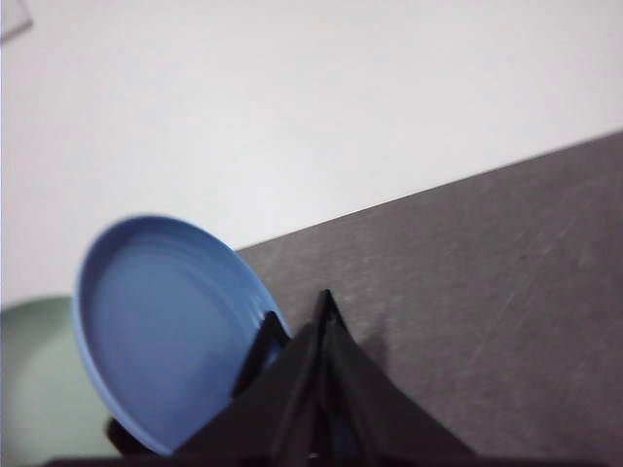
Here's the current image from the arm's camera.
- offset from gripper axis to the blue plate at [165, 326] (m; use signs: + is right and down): -0.116, 0.114
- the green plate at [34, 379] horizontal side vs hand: left
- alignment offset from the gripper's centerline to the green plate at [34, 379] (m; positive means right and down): -0.241, 0.179
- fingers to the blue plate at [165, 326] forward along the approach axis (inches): 7.1
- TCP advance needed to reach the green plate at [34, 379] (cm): 19.8
